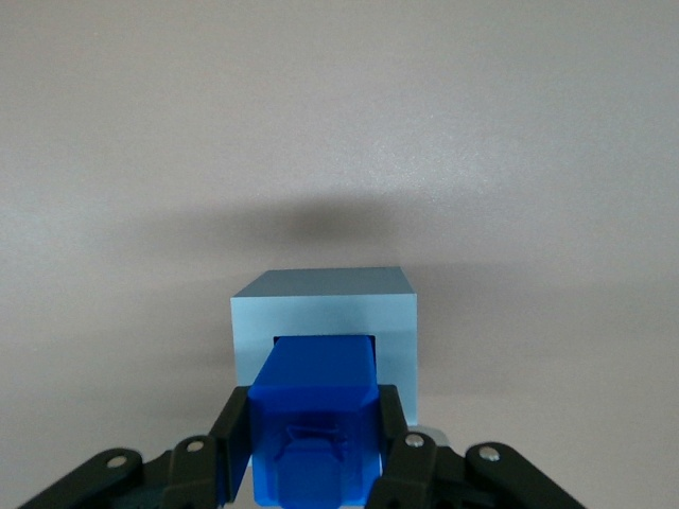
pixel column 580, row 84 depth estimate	25.8 cm
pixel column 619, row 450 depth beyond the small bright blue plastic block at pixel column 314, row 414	14.0 cm
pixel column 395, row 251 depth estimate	27.3 cm
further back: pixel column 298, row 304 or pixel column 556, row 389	Pixel column 556, row 389
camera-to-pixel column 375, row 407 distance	14.4 cm
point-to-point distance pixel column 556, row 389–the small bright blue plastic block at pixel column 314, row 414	21.1 cm
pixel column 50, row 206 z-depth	27.8 cm
